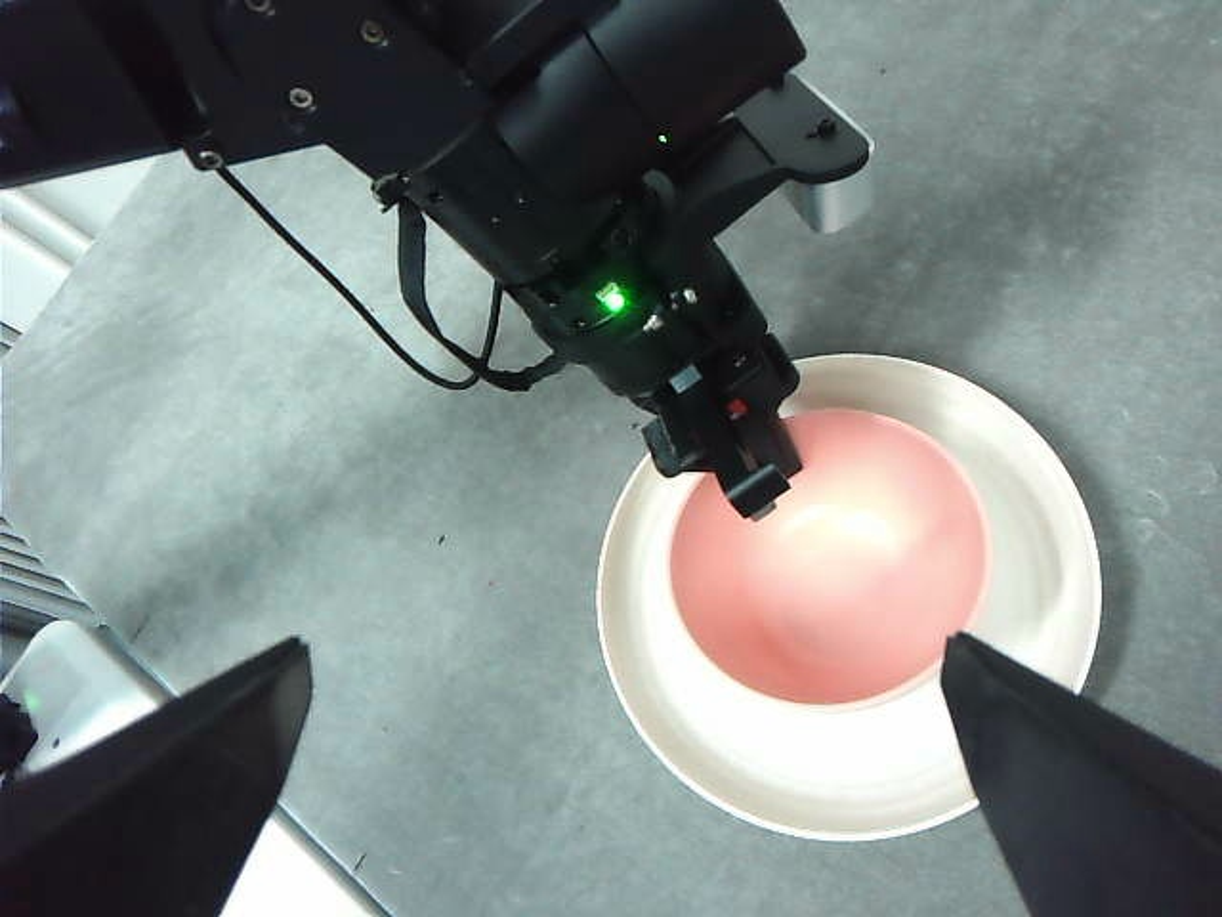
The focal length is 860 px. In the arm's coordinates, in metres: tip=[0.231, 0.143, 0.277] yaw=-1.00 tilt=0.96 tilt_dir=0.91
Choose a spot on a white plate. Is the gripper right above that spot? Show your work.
White plate: pixel (860, 772)
Going straight down, the gripper lands at: (908, 845)
Offset right in the picture ≈ -0.013 m
Offset up in the picture ≈ 0.025 m
Picture right, in the arm's axes = (cos(yaw), sin(yaw)) = (cos(-1.00), sin(-1.00)) = (0.540, -0.841)
Picture up, in the arm's axes = (-sin(yaw), cos(yaw)) = (0.841, 0.540)
Move = offset right × picture right + offset up × picture up = -0.013 × (0.540, -0.841) + 0.025 × (0.841, 0.540) = (0.014, 0.024) m
New position = tip + move = (0.231, 0.143) + (0.014, 0.024) = (0.245, 0.167) m
Distance to move = √(0.014² + 0.024²) = 0.028 m
Lined up (within 0.02 m)? 0.028 ≥ 0.02, so no
